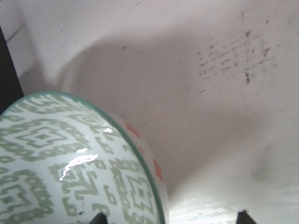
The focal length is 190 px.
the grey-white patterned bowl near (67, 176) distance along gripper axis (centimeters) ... 4.6
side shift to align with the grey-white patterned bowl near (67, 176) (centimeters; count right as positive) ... -7.7
